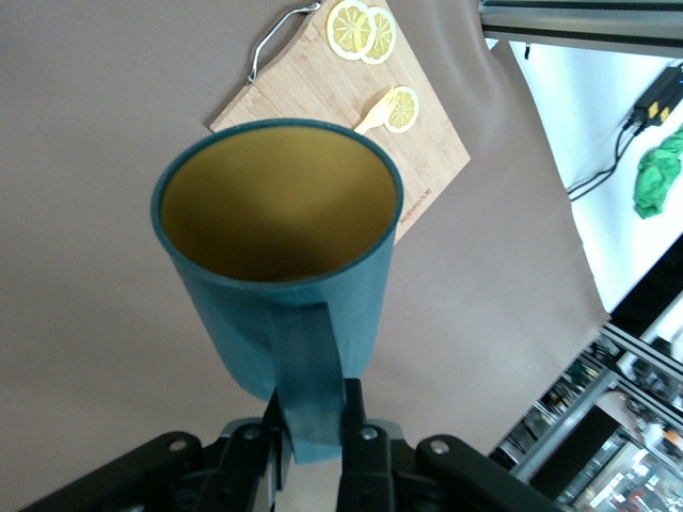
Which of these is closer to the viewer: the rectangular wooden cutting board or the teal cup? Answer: teal cup
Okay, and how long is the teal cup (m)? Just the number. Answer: 0.105
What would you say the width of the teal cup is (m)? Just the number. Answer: 0.069
